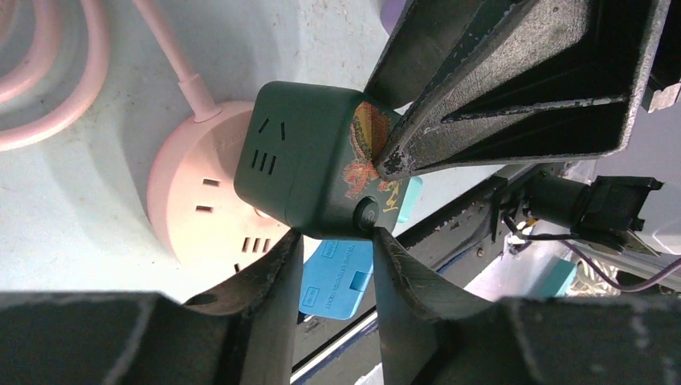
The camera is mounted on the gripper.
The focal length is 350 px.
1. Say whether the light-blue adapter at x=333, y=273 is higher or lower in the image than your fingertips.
lower
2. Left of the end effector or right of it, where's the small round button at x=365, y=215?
right
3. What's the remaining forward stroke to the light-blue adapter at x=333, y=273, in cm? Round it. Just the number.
3
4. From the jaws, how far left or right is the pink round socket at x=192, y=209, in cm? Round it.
left by 7
